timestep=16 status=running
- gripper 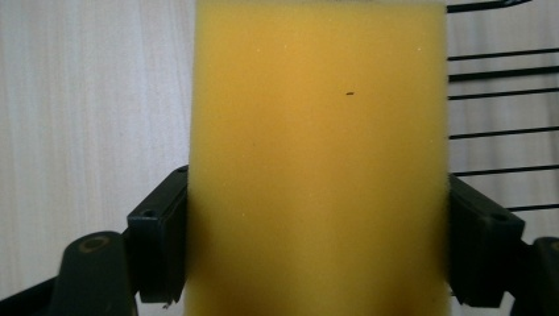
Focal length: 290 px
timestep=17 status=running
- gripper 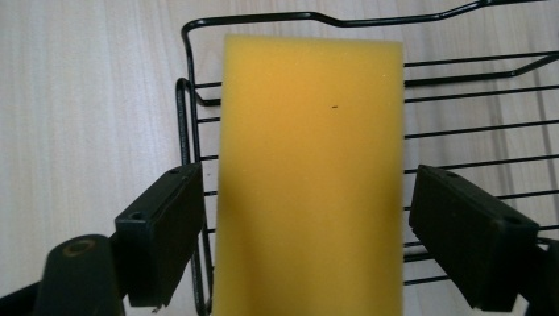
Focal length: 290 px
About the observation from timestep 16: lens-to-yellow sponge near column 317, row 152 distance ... 0.063 metres.
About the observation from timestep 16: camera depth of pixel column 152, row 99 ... 0.168 metres.
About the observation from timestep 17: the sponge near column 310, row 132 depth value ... 0.106 metres.
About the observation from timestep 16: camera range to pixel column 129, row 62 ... 0.169 metres.
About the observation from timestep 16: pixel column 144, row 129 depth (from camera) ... 0.168 metres.
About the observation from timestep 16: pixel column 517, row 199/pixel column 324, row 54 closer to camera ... Pixel column 324, row 54.
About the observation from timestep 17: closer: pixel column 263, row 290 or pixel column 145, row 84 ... Pixel column 263, row 290.
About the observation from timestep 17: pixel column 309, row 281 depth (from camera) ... 0.103 metres.
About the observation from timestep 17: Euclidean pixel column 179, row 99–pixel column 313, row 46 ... 0.063 metres.
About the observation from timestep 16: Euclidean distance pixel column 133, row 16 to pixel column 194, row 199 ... 0.153 metres.
